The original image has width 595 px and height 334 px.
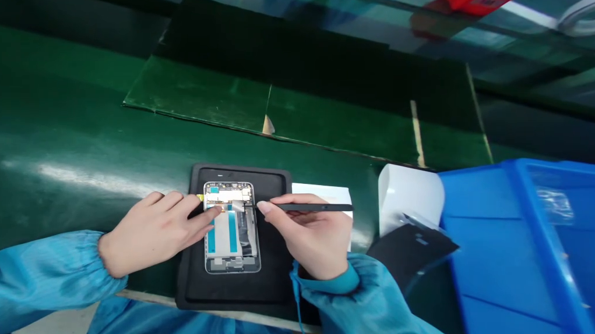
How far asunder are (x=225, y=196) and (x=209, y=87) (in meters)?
0.260

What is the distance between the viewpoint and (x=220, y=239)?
0.784 ft

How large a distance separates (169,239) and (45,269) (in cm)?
11.6

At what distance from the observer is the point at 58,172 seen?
14.5 centimetres

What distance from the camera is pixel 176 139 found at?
0.257 metres

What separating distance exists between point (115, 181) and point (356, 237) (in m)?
0.405

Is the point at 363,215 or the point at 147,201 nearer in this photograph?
the point at 147,201

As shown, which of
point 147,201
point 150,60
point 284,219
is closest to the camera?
point 147,201

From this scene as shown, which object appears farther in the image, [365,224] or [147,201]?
[365,224]

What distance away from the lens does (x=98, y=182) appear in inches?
6.77

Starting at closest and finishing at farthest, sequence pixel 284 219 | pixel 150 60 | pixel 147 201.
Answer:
pixel 147 201 < pixel 284 219 < pixel 150 60

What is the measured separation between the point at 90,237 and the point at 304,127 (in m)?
0.392

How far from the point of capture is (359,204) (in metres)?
0.415

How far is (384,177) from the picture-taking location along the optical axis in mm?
440

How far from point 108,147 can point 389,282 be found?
427mm

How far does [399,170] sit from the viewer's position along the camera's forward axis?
1.489 feet

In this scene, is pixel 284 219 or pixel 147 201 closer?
pixel 147 201

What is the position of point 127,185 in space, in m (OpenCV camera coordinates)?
(-0.226, 0.035, 0.195)

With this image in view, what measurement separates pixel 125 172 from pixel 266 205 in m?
0.212

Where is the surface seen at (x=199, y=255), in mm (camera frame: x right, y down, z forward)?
(-114, 157, 216)

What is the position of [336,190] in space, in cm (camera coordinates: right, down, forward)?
(5.6, 5.2, 37.1)

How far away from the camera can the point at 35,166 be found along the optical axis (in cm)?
12.8

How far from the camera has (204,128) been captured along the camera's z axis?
0.289 metres
